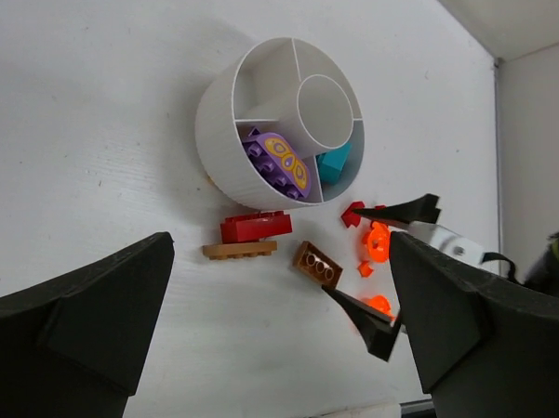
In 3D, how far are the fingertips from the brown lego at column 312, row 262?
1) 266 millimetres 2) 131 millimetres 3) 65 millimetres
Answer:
1
